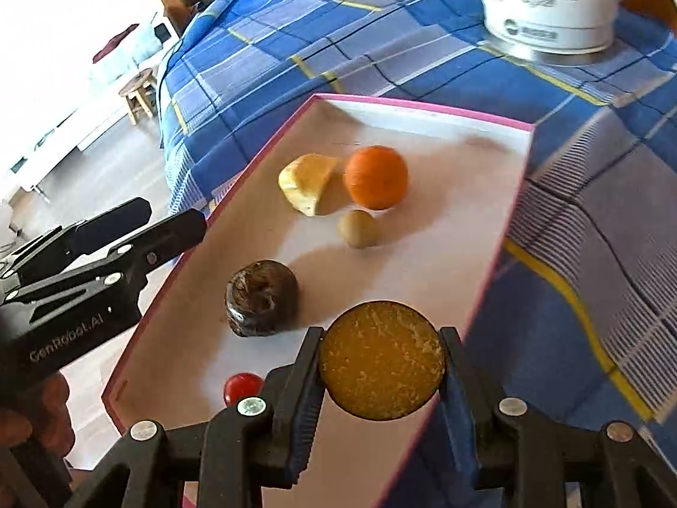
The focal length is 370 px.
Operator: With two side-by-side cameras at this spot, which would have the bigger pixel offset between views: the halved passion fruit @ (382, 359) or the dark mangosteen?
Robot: the halved passion fruit
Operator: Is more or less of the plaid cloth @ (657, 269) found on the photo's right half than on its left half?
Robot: more
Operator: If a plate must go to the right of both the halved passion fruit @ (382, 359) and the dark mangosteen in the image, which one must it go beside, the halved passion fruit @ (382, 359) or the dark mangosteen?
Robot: the halved passion fruit
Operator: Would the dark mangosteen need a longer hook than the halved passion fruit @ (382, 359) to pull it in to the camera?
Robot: yes
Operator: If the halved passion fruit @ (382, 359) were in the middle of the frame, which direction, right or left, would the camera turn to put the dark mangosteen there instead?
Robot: left
